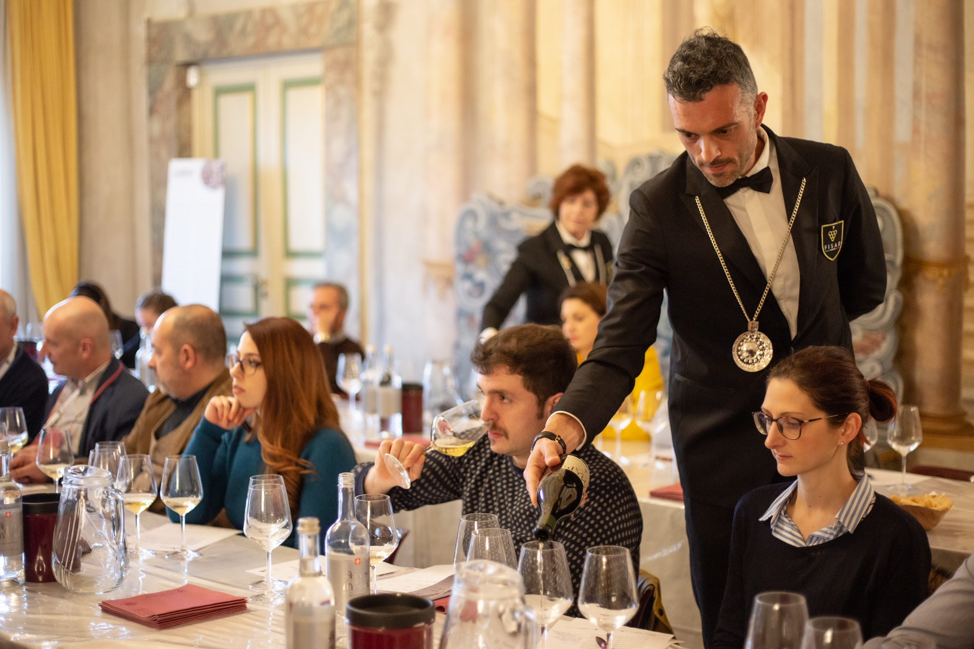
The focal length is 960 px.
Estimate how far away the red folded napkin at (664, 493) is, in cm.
274.4
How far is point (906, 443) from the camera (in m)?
2.73
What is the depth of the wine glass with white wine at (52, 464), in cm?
256.6
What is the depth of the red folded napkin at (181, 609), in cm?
174.0
